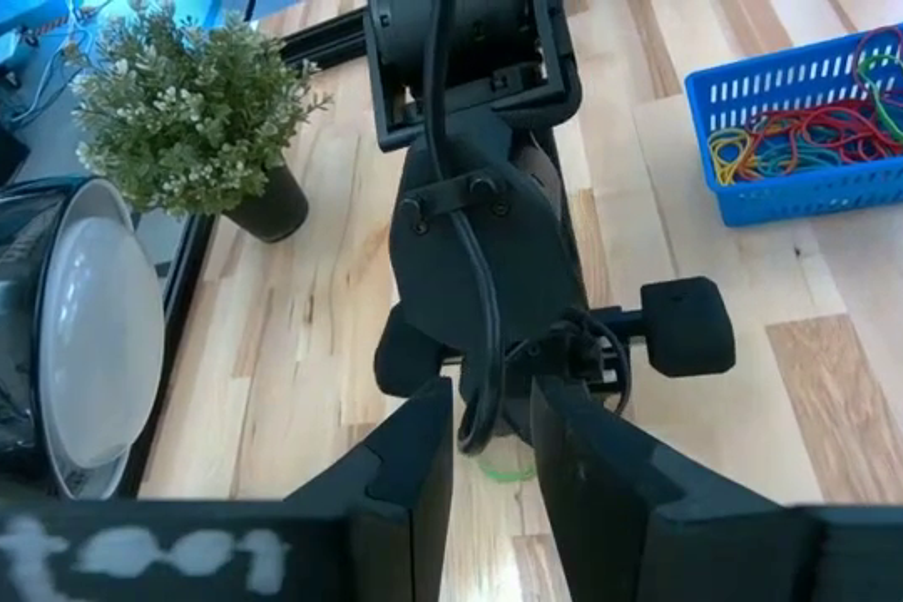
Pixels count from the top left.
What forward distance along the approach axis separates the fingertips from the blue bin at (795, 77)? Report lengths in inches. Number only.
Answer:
12.5
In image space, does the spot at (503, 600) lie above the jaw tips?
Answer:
no
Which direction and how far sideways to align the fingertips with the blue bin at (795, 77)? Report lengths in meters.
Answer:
right: 0.235
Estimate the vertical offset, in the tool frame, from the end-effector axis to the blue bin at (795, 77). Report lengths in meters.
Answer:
up: 0.078
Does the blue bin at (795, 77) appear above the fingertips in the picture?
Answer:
yes
